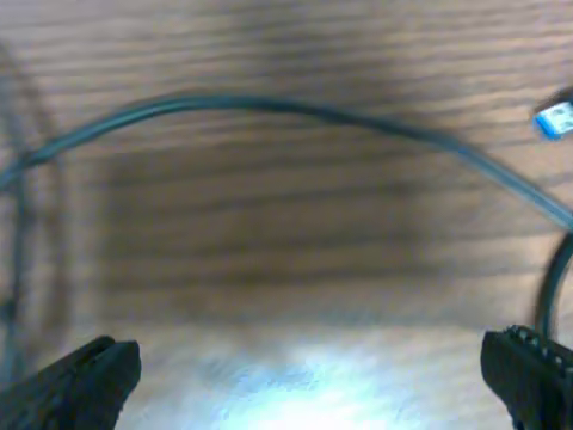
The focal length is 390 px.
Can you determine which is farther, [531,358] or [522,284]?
[522,284]

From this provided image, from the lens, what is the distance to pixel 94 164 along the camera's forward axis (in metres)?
0.132

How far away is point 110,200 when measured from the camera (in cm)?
13.1

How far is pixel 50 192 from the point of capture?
13.0 centimetres

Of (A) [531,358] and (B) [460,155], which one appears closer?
(A) [531,358]

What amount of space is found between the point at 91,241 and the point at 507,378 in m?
0.126

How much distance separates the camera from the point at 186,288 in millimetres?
130

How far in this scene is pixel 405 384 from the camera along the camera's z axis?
0.431ft

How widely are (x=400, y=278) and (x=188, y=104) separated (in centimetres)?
9.5

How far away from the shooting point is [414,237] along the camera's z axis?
0.136 m

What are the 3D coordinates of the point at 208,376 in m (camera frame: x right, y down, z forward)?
(-0.025, 0.053, 0.128)

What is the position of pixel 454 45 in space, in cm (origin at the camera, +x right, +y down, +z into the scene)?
(6.4, -6.4, 14.3)

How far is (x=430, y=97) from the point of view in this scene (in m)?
0.141

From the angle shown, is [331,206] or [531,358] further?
[331,206]

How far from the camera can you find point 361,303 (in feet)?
0.436

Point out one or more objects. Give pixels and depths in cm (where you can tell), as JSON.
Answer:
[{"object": "blue-tipped plug", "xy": [570, 116], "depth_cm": 13.8}, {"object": "tangled cables", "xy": [281, 108]}]

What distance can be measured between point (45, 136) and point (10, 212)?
0.027m

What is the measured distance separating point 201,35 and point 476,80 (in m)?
0.103
